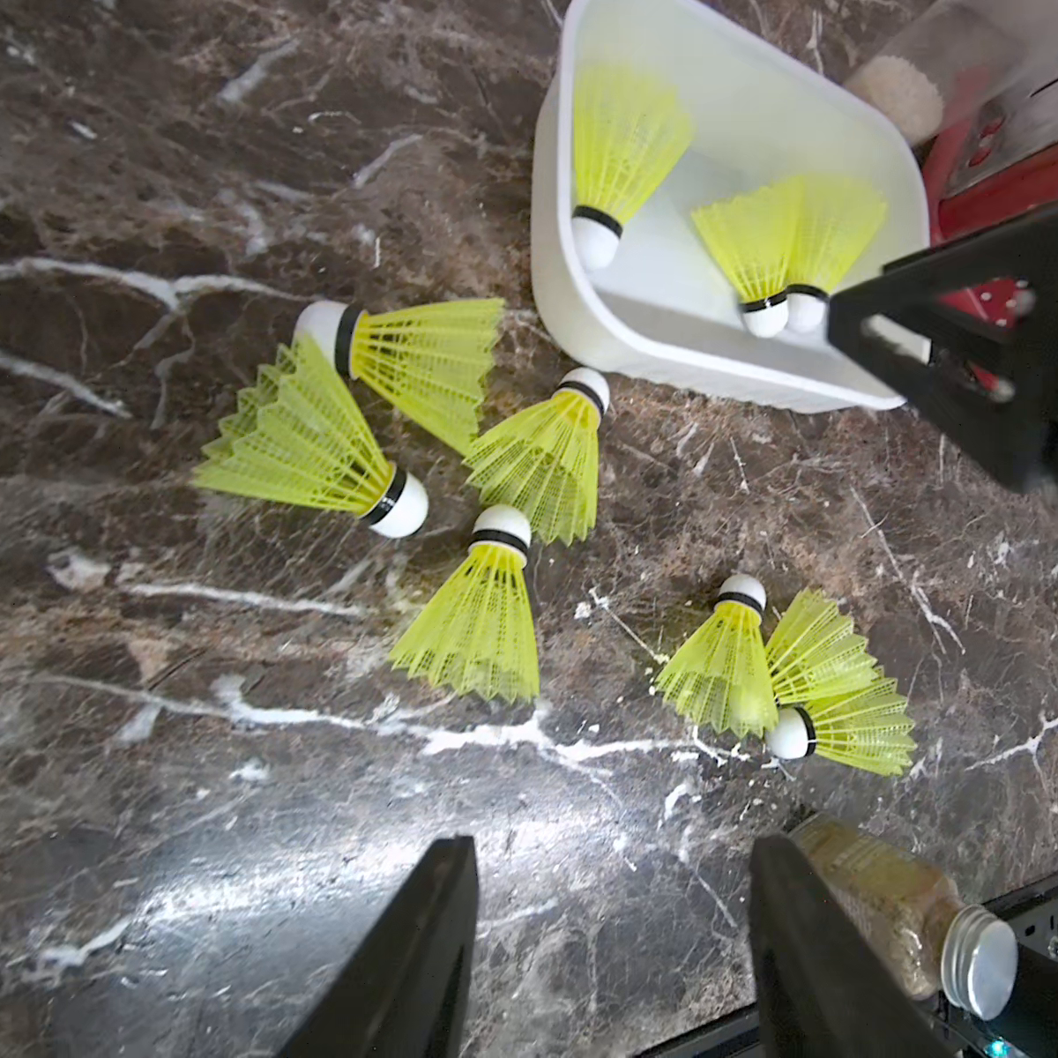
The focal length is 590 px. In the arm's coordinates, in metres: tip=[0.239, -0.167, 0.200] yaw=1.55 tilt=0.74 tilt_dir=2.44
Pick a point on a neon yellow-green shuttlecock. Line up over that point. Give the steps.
Neon yellow-green shuttlecock: pixel (720, 644)
Going straight down, the gripper lands at: (394, 682)
Offset right in the picture ≈ 0.153 m
Offset up in the picture ≈ 0.011 m
Picture right, in the arm's axes = (cos(yaw), sin(yaw)) = (cos(1.55), sin(1.55)) = (0.021, 1.000)
Picture up, in the arm's axes = (-sin(yaw), cos(yaw)) = (-1.000, 0.021)
Move = offset right × picture right + offset up × picture up = 0.153 × (0.021, 1.000) + 0.011 × (-1.000, 0.021) = (-0.008, 0.153) m
Target = tip + move = (0.239, -0.167) + (-0.008, 0.153) = (0.231, -0.014) m
Distance to move = √((-0.008)² + 0.153²) = 0.153 m
Lined up to begin with (within 0.02 m)? 0.153 ≥ 0.02, so no
